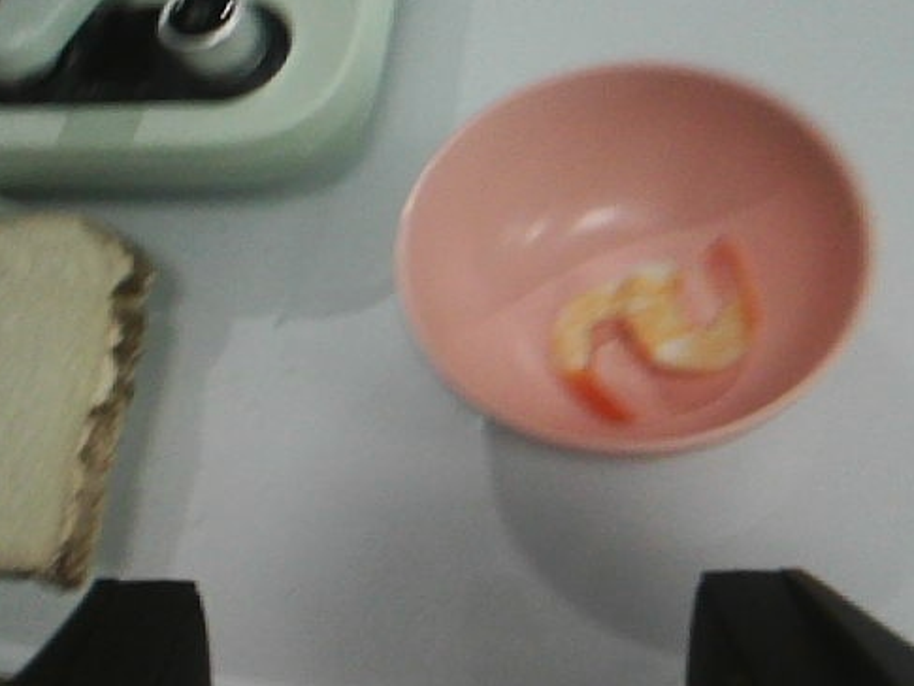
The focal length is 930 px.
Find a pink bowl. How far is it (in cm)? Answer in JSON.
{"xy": [613, 168], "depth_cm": 31.4}
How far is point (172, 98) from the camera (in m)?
0.33
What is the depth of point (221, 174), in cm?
34.2
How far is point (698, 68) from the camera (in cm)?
28.6
